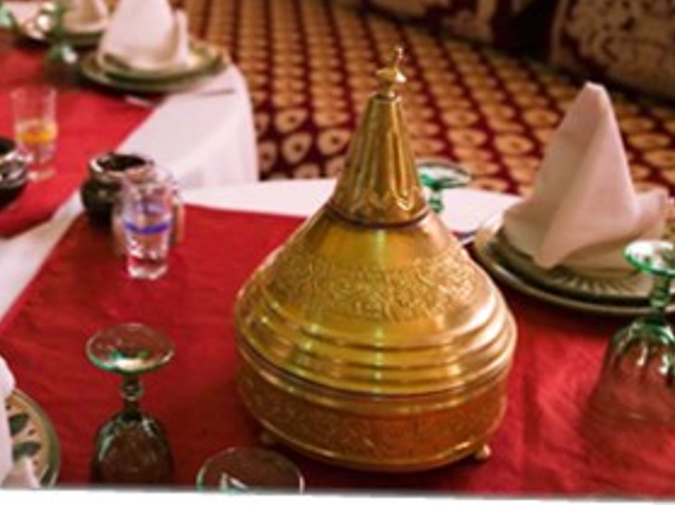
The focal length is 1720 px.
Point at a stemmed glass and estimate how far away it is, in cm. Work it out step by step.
Location: (652, 341)
Opposite edges: (635, 419), (671, 242)
Span in pixels = √((671 − 635)² + (419 − 242)²) = 181 px
Physical span ≈ 17.0 cm
Depth = focal length × physical span / span in pixels = 1720 × 17.0 / 181 = 161.5 cm
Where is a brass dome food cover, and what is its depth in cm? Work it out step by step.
Location: (376, 322)
Opposite edges: (381, 71), (381, 467)
Span in pixels = 467 − 71 = 396 px
Physical span ≈ 35.2 cm
Depth = focal length × physical span / span in pixels = 1720 × 35.2 / 396 = 152.9 cm
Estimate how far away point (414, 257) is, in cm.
153.7
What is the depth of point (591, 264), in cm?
184.4
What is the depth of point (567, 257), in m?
1.843
